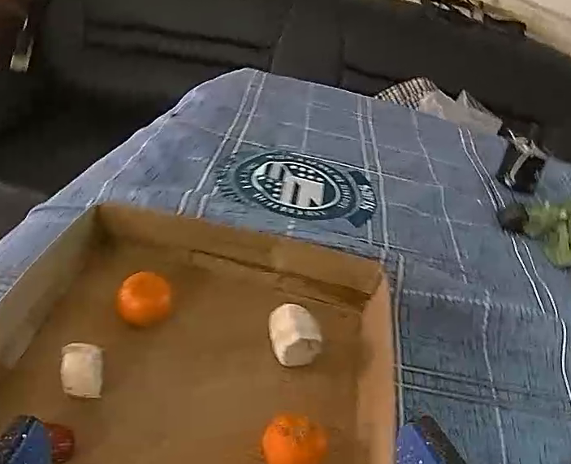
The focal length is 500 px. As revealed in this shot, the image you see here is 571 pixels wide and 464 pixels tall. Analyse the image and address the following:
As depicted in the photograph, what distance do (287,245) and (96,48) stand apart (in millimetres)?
1370

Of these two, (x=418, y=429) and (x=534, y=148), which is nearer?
(x=418, y=429)

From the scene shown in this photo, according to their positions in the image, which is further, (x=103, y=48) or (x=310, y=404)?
(x=103, y=48)

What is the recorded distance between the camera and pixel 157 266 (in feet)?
1.090

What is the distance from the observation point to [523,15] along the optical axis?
4.488ft

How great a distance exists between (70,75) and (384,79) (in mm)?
945

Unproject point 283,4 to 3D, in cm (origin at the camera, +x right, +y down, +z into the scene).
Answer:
(0.8, -65.0, 132.6)

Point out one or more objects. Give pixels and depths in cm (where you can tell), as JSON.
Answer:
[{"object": "box", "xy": [378, 388], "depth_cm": 25.4}, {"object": "dark fruit", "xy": [61, 442]}]

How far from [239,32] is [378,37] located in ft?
1.279

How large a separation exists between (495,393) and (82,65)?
1.490m

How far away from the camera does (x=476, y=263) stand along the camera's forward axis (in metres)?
0.425

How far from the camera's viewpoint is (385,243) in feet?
1.387

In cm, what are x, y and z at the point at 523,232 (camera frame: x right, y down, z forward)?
(25.4, -0.5, 49.1)

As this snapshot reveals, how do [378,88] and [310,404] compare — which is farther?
[378,88]

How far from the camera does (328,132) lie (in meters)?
0.607

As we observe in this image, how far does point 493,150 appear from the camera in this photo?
0.679 m

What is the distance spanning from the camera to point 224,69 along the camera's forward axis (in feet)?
4.539

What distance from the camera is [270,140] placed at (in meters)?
0.552
